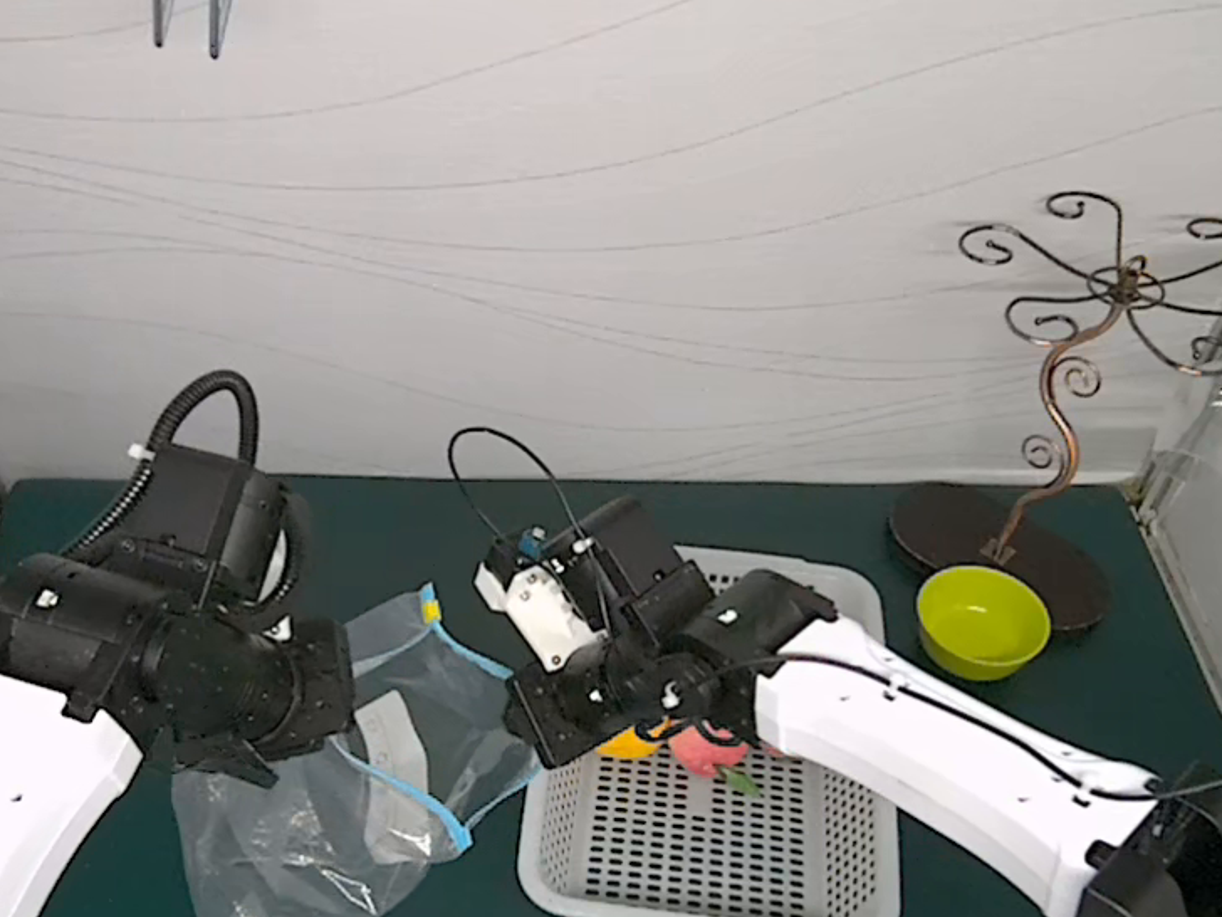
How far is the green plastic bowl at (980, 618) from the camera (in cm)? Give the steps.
Edges: (932, 570), (1028, 666)
True size ≈ 11.7 cm
Apparent size = √((1028 - 932)² + (666 - 570)²) = 136 px
Focal length ≈ 1230 px
Depth = focal length · true size / apparent size = 1230 · 11.7 / 136 = 105.8 cm
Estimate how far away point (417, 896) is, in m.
0.84
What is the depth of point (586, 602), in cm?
69.4
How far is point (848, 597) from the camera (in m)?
1.02
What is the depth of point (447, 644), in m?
0.81
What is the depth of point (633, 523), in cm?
67.7
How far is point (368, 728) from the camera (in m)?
0.95
